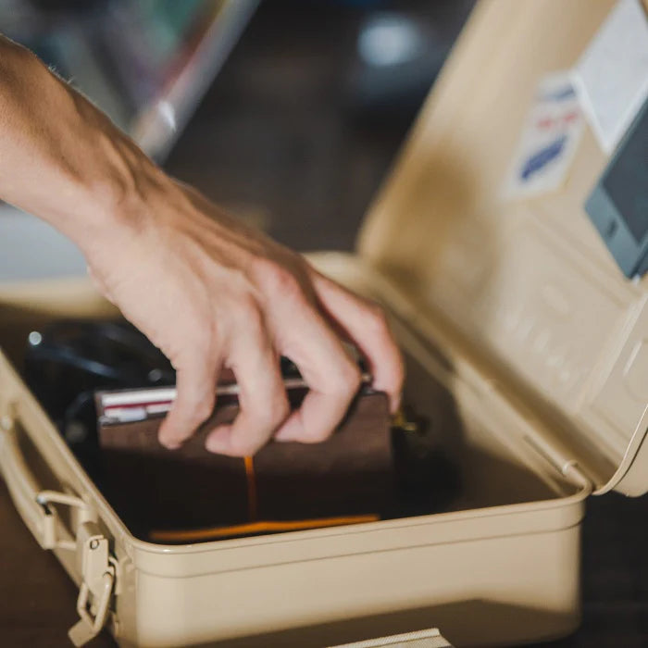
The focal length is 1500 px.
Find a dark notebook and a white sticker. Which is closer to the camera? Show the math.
Dark notebook: at (247, 482), depth: about 73.6 cm
White sticker: at (546, 139), depth: about 89.0 cm
Depths: 73.6 < 89.0
Closer to the camera: dark notebook
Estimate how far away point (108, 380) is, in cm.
86.4
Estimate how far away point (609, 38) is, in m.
0.845
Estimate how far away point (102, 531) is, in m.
0.687
